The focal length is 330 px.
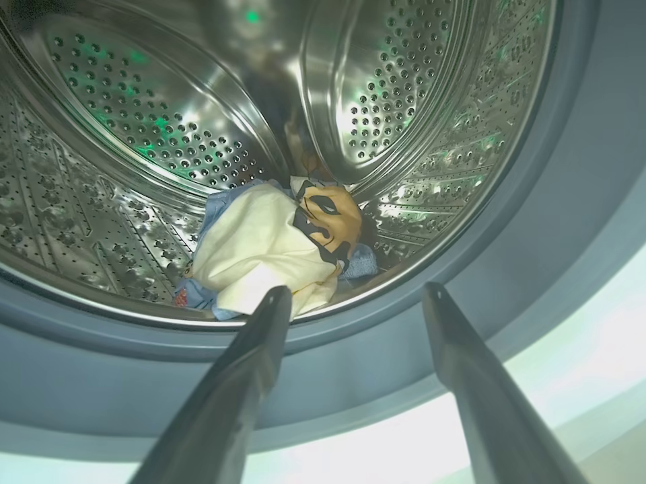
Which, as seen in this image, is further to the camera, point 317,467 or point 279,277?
point 279,277

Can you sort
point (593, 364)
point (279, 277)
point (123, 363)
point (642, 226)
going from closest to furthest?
point (642, 226) < point (593, 364) < point (123, 363) < point (279, 277)

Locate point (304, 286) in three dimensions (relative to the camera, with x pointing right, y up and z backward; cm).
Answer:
(-1.2, -3.3, -24.7)

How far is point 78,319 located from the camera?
19.5cm

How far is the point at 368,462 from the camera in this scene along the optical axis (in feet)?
0.62

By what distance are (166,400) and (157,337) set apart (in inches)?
1.74

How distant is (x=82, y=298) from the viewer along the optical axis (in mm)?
203

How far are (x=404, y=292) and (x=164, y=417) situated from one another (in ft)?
0.45

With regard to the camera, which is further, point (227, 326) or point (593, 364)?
point (227, 326)

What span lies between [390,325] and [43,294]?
0.19 metres

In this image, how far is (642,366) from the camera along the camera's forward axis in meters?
0.14

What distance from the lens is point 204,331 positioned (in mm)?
225

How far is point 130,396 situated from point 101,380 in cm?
1.7

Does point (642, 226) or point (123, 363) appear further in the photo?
point (123, 363)

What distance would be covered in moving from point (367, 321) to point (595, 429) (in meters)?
0.15

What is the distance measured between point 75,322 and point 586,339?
0.26m

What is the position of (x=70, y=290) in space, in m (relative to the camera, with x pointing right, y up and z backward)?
(-0.142, -0.028, -0.201)

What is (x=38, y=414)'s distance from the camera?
5.86 inches

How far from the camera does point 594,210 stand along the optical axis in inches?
3.90

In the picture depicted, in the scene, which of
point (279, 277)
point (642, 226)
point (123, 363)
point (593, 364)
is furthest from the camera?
point (279, 277)

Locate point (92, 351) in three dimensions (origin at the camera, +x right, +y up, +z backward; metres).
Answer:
(-0.119, -0.057, -0.185)

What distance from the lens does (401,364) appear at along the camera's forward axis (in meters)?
0.17

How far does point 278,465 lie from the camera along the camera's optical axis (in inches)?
7.02
